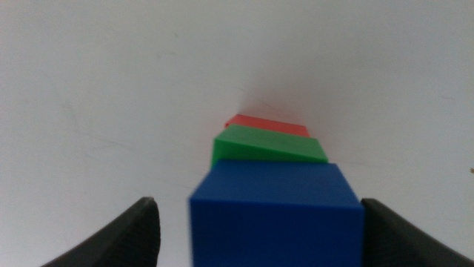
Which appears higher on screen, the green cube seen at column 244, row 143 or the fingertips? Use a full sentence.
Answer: In the image, the green cube seen at column 244, row 143 appears higher than the fingertips.
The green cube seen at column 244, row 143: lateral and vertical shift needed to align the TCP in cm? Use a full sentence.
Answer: Before approaching the green cube seen at column 244, row 143, the arm must first move 0.3 centimetres to the left and 1.0 centimetres up.
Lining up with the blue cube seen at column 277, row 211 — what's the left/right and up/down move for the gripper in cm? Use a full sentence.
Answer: Aiming the tool tip at the blue cube seen at column 277, row 211 without moving forward requires 0.7 centimetres to the right and 0.9 centimetres up.
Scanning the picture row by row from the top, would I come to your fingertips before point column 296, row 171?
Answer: No.
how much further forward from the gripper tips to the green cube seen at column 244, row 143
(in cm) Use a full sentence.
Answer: The forward offset of the green cube seen at column 244, row 143 from the gripper's fingertips along the gripper's pointing direction is 4.9 centimetres.
